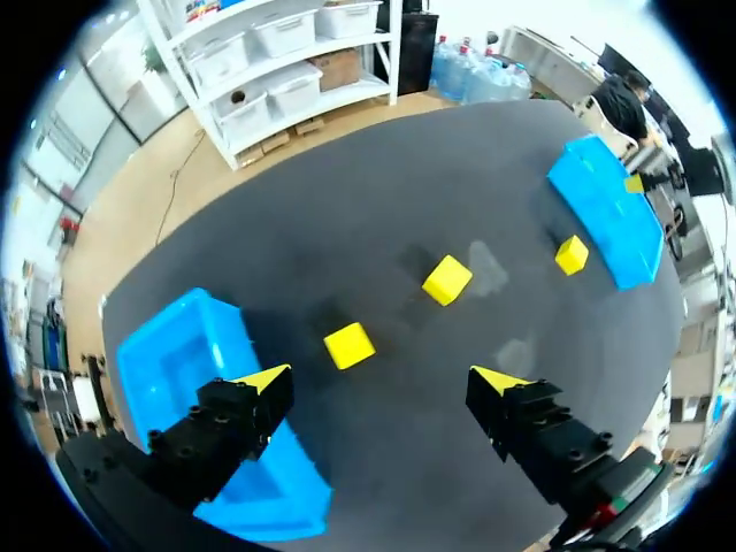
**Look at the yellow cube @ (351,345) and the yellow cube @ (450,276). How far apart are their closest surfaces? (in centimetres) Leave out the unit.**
6.9

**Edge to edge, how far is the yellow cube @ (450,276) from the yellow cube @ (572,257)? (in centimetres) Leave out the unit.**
13.5

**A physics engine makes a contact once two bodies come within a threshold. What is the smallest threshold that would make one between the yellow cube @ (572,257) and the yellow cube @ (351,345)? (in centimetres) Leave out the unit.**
23.9

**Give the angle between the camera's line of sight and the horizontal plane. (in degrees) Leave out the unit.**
73

